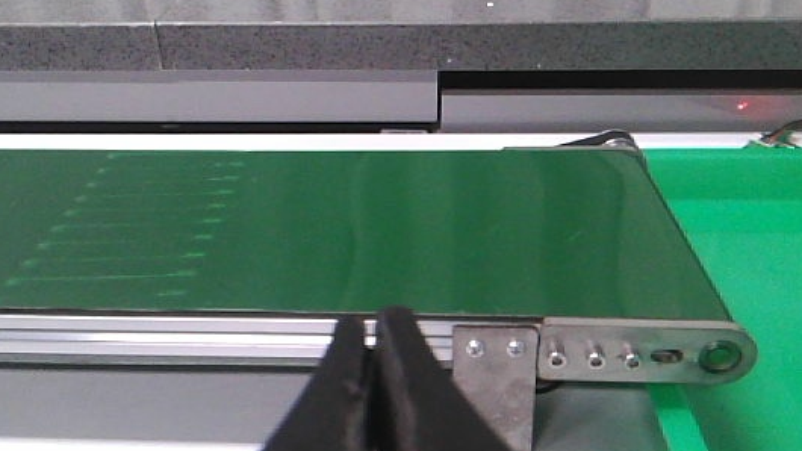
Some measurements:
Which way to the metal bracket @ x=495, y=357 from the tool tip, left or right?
right
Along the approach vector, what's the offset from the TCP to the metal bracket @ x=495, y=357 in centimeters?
about 15.4 cm
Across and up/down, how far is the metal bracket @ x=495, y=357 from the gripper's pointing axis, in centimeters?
right by 4.7 cm, then down by 10.5 cm
